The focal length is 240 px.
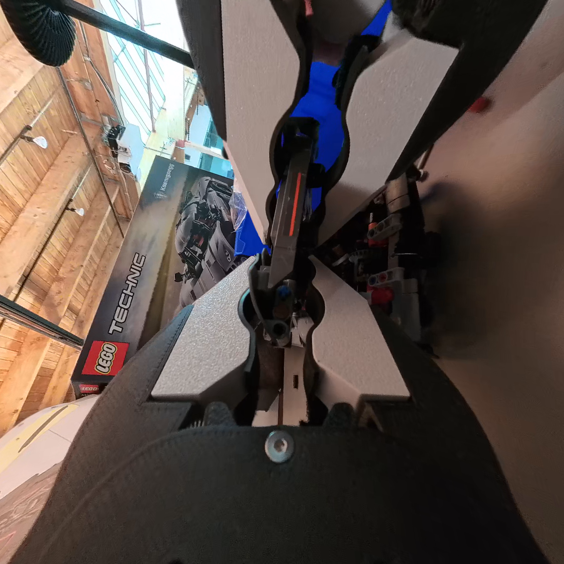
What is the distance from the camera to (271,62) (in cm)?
7.4

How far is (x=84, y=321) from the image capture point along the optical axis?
4819 millimetres

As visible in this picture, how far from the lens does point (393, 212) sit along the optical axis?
0.138 meters

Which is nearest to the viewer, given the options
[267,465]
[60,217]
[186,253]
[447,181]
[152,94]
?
[267,465]

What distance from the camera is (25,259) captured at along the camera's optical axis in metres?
2.776

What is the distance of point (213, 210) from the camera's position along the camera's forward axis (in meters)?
0.429

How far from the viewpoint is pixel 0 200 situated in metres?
2.643

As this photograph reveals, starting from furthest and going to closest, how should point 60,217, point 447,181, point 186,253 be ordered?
point 60,217
point 186,253
point 447,181

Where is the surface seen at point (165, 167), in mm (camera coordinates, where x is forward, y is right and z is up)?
(430, -212, 208)

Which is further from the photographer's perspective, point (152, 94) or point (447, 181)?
point (152, 94)

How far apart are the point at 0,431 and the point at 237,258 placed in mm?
4719

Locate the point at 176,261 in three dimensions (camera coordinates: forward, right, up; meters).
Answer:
(0.368, -0.165, 0.031)

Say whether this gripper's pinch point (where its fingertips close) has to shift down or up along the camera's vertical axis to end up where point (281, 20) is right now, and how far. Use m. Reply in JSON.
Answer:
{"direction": "up", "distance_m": 0.058}

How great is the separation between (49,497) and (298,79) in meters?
0.121

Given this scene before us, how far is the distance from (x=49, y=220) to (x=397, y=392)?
4309mm

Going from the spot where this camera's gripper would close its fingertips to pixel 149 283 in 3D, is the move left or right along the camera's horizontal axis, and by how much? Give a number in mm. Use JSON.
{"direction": "left", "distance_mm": 192}

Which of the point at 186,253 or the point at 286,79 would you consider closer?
the point at 286,79

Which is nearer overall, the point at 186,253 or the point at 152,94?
the point at 186,253

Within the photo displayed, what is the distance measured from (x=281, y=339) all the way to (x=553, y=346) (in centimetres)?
10.8

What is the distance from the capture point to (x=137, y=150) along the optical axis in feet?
12.731

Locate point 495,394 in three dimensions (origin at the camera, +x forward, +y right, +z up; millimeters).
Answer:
(109, 98, -52)

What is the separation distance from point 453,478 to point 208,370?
61mm

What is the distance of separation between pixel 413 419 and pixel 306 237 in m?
0.084

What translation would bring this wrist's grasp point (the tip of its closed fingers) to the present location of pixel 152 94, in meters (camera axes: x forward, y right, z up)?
(4.659, -2.625, 3.792)

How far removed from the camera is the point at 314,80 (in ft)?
0.661

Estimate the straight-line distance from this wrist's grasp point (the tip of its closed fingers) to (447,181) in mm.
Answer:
117

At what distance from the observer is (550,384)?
0.304ft
